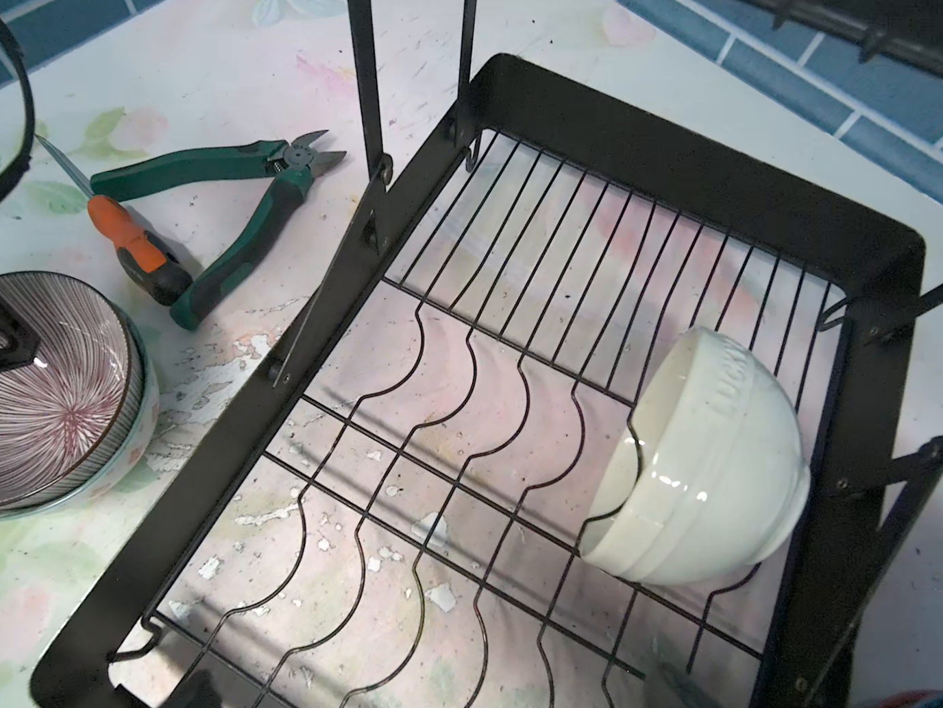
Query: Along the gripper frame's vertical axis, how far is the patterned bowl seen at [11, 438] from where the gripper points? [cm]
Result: 2.9 down
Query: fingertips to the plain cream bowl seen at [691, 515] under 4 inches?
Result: No.
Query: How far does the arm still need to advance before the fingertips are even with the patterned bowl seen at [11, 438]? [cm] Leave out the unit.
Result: 15.7
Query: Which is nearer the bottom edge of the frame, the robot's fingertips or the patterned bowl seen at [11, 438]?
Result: The robot's fingertips.
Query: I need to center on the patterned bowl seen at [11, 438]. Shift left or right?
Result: left
